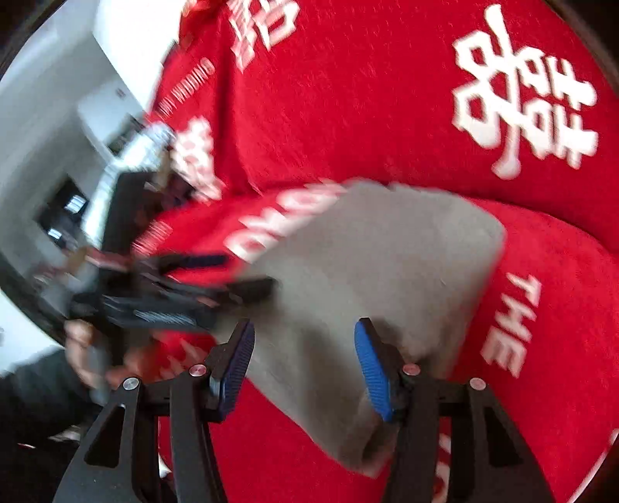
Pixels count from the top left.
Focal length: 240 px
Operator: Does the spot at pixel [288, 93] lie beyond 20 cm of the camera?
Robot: yes
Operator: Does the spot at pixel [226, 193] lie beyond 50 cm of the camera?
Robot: yes
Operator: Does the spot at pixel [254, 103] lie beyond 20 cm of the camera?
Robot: yes
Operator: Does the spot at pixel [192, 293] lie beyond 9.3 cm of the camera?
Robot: yes
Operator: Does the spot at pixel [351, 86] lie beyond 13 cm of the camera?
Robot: yes
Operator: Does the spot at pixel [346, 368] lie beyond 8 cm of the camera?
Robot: yes
